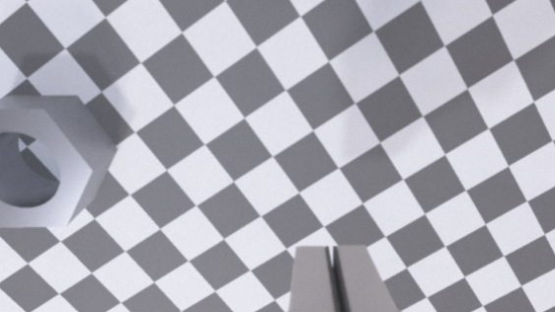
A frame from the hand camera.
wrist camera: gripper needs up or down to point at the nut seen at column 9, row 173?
Up
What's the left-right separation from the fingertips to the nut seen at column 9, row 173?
4.1 inches left
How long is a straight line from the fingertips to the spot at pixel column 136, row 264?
3.3 inches
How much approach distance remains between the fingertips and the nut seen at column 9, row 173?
1.1 inches
